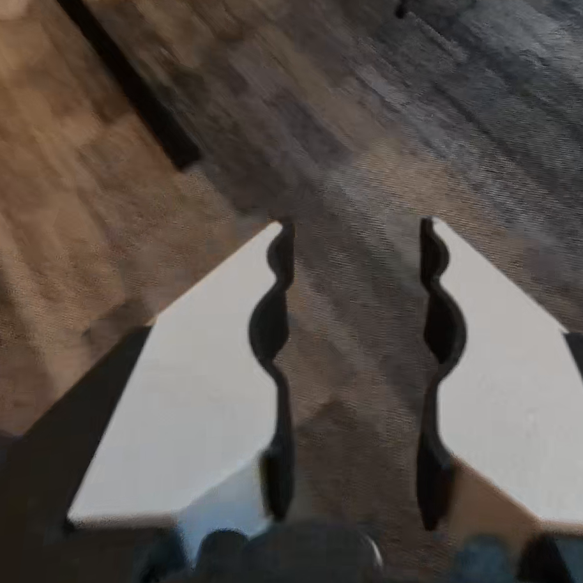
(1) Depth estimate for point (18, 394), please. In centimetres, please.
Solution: 129.3 cm.
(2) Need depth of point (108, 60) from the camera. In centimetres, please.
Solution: 132.1 cm.
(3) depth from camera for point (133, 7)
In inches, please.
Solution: 66.3 in.
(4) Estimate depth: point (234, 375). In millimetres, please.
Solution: 86 mm.
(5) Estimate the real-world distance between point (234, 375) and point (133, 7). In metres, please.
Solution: 1.906 m.
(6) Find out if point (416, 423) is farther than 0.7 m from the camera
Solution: Yes.
